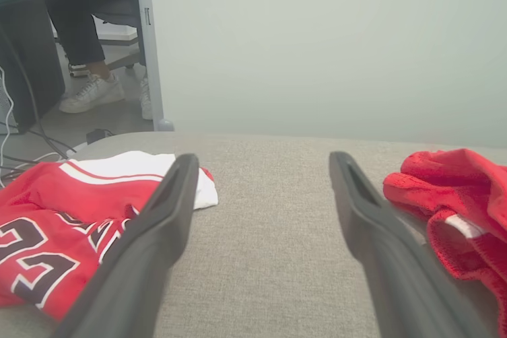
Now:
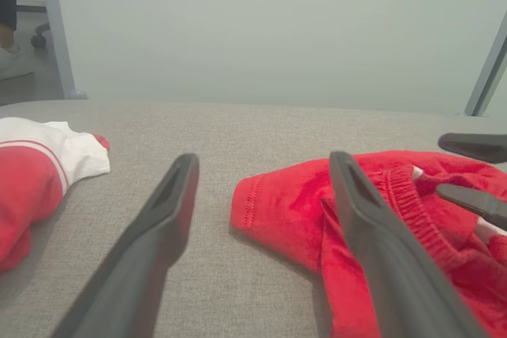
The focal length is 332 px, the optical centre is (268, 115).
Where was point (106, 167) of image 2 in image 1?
[214, 199]
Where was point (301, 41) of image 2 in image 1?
[379, 73]
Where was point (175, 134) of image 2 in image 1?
[270, 169]
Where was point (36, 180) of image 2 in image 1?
hidden
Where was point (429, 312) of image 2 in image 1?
on the gripper
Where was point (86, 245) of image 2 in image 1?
[206, 275]
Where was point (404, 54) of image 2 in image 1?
[491, 85]
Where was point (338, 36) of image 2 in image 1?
[418, 68]
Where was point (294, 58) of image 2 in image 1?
[371, 90]
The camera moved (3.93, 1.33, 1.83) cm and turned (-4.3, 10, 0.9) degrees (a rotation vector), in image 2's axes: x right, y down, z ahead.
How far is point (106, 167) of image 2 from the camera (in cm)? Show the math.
In image 1: (214, 199)
Lens distortion: small
Without the rotation = (214, 199) rotated by (4.3, -10, -0.9) degrees = (155, 177)
Parallax in x = 155 - 106 = 49 px
Pixels from centre = 155 - 268 = -113 px
Depth = (focal length * move right - pixels from centre * move ahead) / parallax = (332 * 3.93 - (-113) * 1.83) / 49 = (1304.76 - (-206.79)) / 49 = 1511.55 / 49 = 30.8 cm
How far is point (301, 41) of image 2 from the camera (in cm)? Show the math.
In image 1: (379, 73)
Lens distortion: small
Without the rotation = (379, 73) rotated by (4.3, -10, -0.9) degrees = (318, 48)
Parallax in x = 318 - 301 = 17 px
Pixels from centre = 318 - 268 = 50 px
Depth = (focal length * move right - pixels from centre * move ahead) / parallax = (332 * 3.93 - 50 * 1.83) / 17 = (1304.76 - 91.5) / 17 = 1213.26 / 17 = 71.4 cm
